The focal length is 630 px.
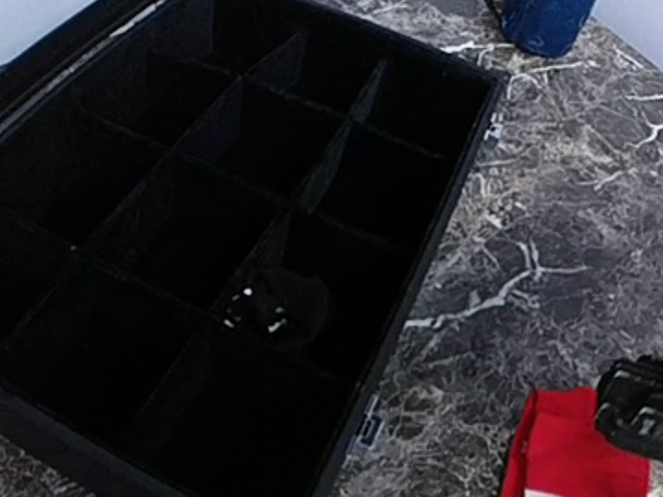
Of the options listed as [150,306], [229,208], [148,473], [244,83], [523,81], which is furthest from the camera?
[523,81]

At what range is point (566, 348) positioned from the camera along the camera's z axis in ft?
1.262

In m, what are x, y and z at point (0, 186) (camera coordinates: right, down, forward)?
(-0.185, -0.036, 0.320)

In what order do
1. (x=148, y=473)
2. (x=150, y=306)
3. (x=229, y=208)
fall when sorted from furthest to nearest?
1. (x=229, y=208)
2. (x=150, y=306)
3. (x=148, y=473)

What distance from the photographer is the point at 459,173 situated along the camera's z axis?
354 millimetres

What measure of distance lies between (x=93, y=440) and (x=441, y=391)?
0.200 meters

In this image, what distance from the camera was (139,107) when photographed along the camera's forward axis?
0.425m

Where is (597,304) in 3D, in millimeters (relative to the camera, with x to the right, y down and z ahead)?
(185, 38, 413)

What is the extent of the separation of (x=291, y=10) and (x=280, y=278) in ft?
0.761

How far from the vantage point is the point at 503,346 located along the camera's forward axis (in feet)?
1.238

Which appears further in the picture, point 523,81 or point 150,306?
point 523,81

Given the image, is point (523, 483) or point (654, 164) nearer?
point (523, 483)

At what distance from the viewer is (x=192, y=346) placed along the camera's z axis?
0.281m

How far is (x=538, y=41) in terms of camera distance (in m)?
0.595

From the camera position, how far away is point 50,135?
0.349 m

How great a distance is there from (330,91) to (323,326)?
228mm

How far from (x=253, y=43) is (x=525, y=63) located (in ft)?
0.930

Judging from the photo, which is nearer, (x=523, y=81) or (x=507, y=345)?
(x=507, y=345)

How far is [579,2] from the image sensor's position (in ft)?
1.799

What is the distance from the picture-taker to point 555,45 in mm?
595

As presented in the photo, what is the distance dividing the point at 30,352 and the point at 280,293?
0.128 metres

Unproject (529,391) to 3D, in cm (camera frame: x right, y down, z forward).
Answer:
(11.2, 8.1, 34.1)

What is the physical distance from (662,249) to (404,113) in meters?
0.234
